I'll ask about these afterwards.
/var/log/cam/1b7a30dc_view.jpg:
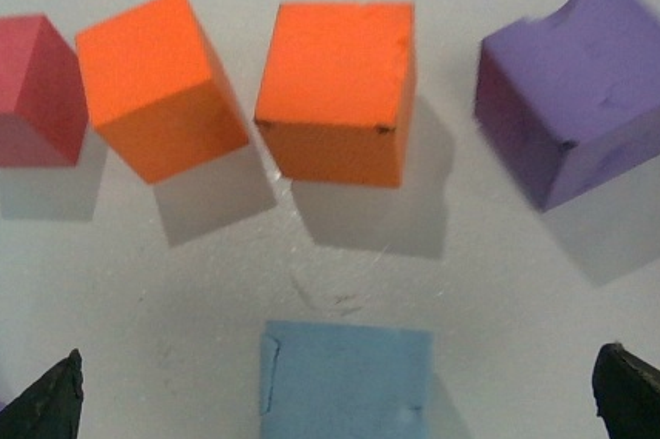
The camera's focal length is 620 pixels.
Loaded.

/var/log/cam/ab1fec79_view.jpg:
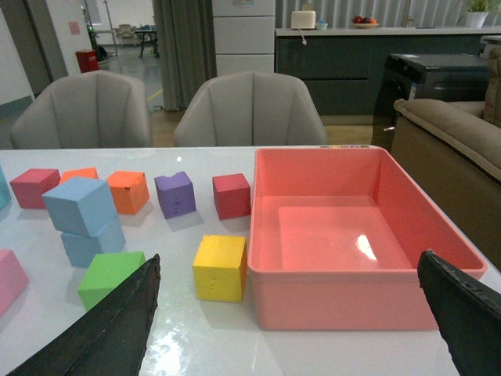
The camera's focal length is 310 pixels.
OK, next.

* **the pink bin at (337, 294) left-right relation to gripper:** Right.
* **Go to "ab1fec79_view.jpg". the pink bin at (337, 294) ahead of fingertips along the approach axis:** 15.5 cm.
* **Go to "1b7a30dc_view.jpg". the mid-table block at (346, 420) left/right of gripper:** Right.
